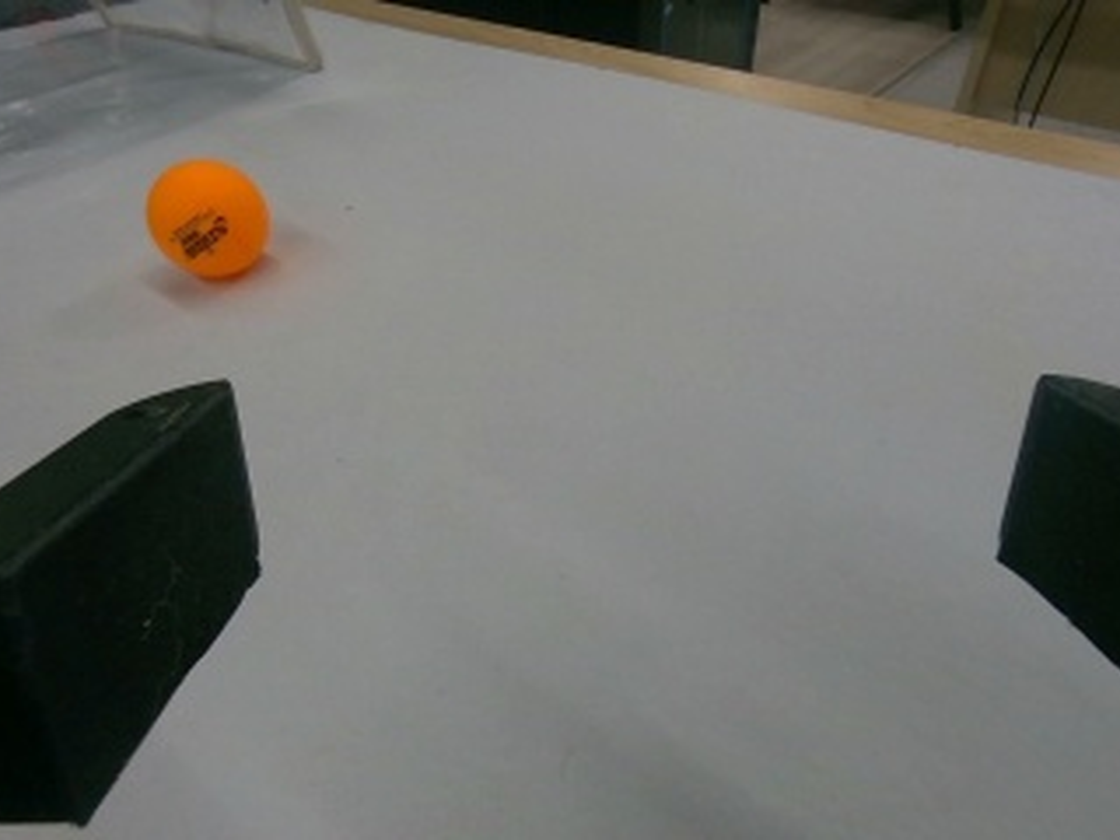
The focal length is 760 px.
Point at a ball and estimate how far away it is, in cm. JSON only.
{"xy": [208, 218], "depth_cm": 25.3}
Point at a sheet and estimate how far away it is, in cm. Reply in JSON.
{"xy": [673, 435], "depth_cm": 21.2}
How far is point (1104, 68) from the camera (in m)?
1.20
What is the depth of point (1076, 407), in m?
0.08
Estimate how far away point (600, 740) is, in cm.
14.8
